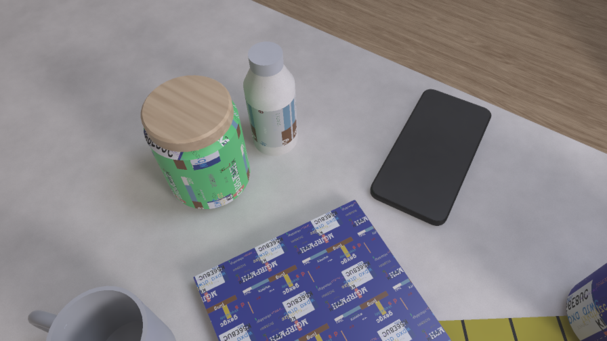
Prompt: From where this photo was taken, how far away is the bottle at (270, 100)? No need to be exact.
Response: 401 millimeters

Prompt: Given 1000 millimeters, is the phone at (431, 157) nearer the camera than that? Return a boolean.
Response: true

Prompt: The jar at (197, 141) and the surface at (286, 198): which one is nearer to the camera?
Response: the jar at (197, 141)

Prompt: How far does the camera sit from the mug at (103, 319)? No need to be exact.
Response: 346 millimeters

